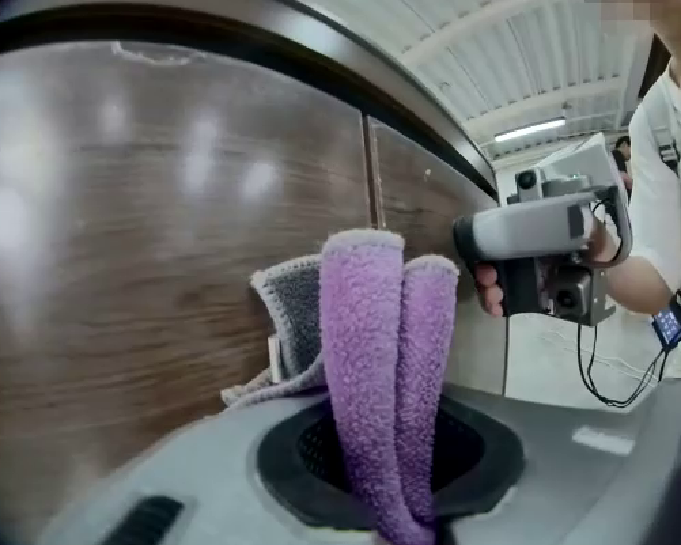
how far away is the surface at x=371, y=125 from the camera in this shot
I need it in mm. Approx. 135 mm.
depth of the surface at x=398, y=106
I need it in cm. Approx. 14.5 cm.
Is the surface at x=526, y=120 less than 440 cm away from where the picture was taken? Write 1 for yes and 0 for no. 1
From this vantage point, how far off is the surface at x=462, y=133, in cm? Approx. 23.3 cm.
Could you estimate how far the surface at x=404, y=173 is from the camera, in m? Approx. 0.152 m.
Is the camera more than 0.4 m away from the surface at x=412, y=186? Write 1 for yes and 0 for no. 0
